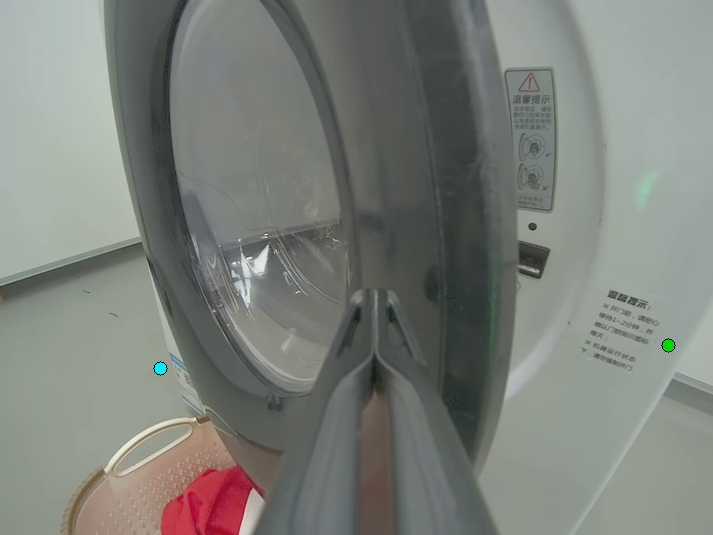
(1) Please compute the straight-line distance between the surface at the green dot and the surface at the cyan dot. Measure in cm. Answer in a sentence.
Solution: My estimate is 81.9 cm.
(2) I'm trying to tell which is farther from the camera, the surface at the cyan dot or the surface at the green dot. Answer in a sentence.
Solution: The surface at the cyan dot is deeper.
